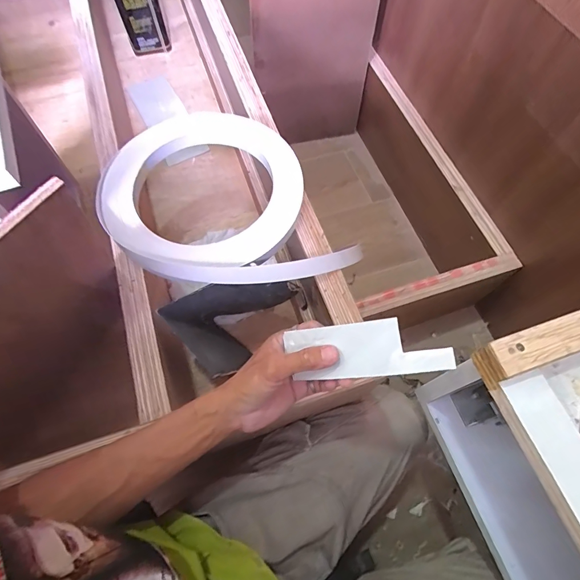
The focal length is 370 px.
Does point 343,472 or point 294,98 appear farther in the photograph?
point 294,98

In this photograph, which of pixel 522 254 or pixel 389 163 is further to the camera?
pixel 389 163

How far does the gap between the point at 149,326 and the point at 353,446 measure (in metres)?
0.313

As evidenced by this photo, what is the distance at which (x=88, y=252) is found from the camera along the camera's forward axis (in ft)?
1.295

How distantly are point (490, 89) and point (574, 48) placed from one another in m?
0.171

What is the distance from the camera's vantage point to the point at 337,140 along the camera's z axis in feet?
3.761

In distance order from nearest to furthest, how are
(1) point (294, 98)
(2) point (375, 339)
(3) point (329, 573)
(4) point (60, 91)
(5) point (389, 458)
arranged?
1. (2) point (375, 339)
2. (3) point (329, 573)
3. (5) point (389, 458)
4. (4) point (60, 91)
5. (1) point (294, 98)

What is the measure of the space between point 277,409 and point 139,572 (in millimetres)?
167

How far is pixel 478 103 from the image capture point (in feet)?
2.459

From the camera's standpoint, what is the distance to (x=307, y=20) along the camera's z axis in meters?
0.895

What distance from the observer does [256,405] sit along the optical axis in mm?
355

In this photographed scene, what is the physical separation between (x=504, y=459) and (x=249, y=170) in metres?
0.590

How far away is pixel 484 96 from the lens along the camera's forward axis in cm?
72.4

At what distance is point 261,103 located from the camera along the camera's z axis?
0.616 metres

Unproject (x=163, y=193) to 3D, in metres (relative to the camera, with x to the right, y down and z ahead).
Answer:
(-0.246, -0.188, 0.728)

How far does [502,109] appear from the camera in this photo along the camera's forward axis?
0.690 meters

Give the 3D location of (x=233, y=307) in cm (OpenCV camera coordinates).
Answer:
(-8.5, 2.7, 55.7)

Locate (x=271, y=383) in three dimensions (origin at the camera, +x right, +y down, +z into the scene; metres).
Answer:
(-0.017, 0.086, 0.344)

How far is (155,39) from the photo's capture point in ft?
2.962

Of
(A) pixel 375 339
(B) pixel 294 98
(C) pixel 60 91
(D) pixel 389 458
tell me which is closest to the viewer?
(A) pixel 375 339

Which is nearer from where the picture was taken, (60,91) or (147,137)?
(147,137)

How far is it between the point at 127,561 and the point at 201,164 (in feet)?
2.135

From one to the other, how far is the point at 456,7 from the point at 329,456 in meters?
0.835
